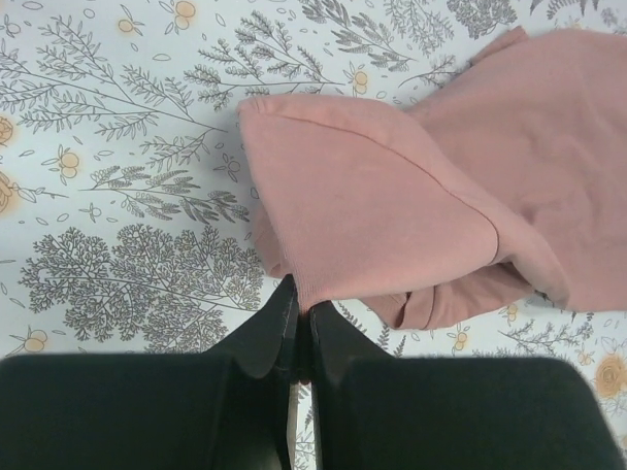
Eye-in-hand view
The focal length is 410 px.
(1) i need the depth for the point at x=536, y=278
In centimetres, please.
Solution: about 31.3 centimetres
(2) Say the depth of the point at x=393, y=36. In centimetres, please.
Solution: about 33.3 centimetres
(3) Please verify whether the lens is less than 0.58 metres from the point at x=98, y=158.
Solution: yes
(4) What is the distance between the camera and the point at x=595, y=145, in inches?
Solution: about 15.3 inches
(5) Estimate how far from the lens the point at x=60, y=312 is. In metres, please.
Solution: about 0.256 metres
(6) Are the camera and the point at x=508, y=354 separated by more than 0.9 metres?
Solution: no
